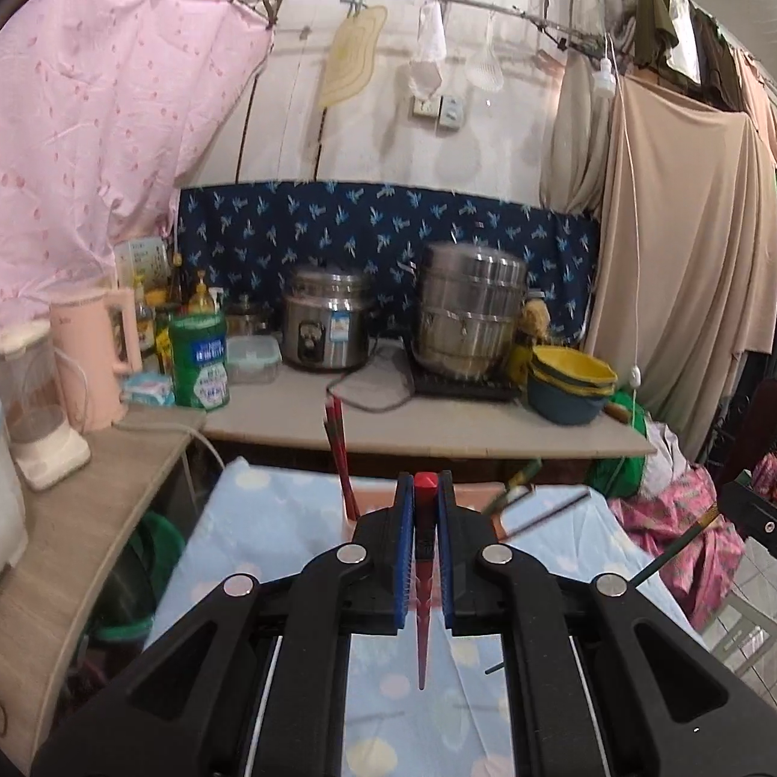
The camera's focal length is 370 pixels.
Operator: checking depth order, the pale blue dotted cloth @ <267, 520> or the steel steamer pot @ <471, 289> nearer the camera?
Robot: The pale blue dotted cloth
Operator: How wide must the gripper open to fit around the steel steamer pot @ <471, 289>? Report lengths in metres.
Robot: 0.246 metres
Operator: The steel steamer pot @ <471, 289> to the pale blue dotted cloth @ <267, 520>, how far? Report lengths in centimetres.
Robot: 62.9 centimetres
